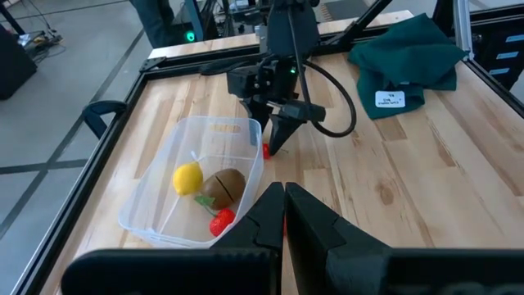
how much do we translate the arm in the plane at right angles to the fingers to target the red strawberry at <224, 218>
6.7 cm left, 16.4 cm down.
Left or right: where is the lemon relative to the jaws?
Left.
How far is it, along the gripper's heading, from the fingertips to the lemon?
28.1 cm.
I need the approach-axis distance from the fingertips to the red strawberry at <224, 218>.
22.5 cm.
